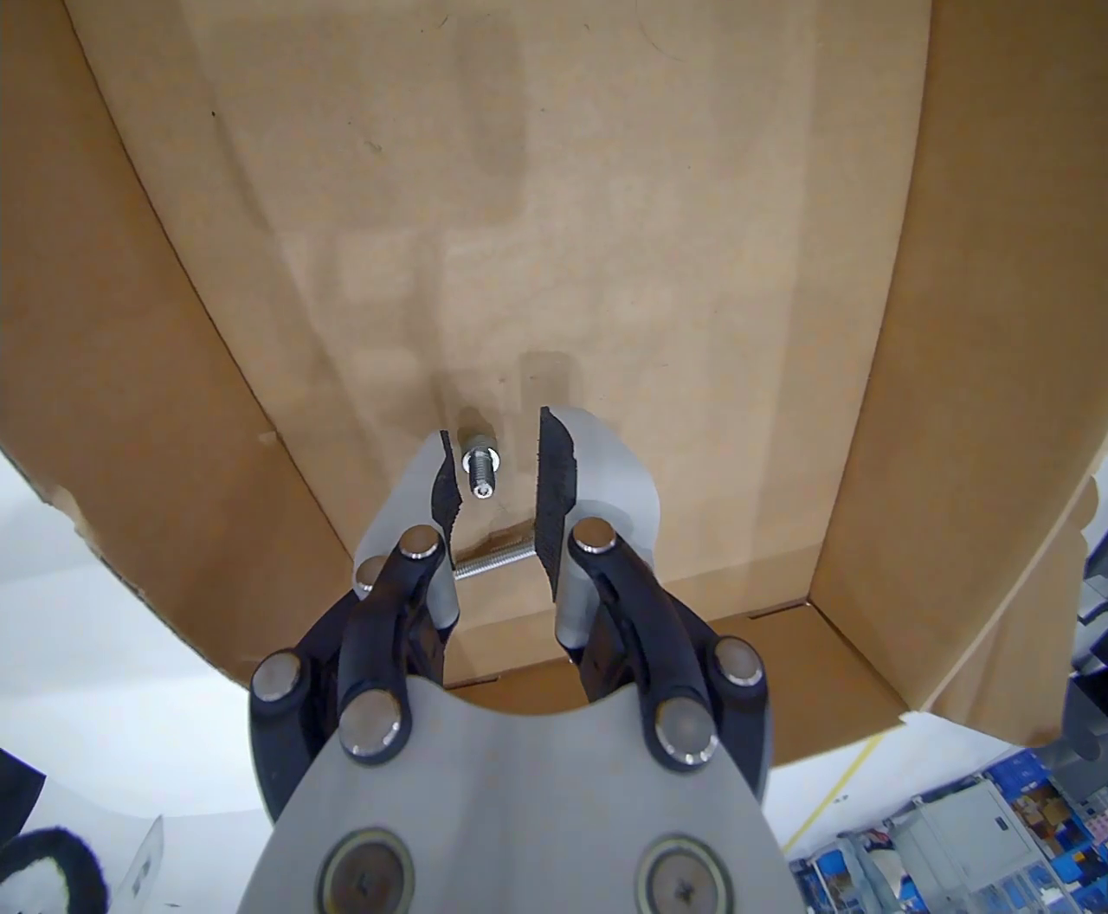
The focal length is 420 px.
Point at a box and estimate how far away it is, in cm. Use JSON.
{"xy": [809, 248], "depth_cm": 11.9}
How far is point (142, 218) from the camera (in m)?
0.091
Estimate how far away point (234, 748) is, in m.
0.230
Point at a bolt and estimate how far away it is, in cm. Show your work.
Position in the image: (479, 452)
Endpoints: (480, 434), (480, 498)
Apparent size = 498 − 434 = 64 px
Real size ≈ 2.1 cm
Depth = focal length × real size ÷ apparent size = 420 × 2.1 ÷ 64 = 13.8 cm
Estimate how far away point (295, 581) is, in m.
0.119
